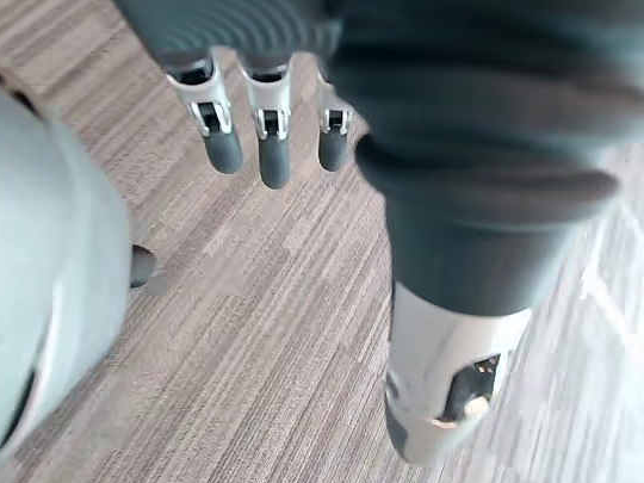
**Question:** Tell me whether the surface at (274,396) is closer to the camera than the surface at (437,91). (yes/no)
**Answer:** no

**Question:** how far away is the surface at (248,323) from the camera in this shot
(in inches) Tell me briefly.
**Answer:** Roughly 24.4 inches.

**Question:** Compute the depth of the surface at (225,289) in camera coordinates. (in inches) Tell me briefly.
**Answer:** Approximately 23.8 inches.

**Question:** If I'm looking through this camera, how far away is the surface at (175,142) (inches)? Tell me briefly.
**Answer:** Maybe 23.0 inches.

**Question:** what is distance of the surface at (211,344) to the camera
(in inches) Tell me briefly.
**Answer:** 22.9 inches from the camera.

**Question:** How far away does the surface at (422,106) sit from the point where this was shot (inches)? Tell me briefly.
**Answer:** Its depth is about 2.0 inches.

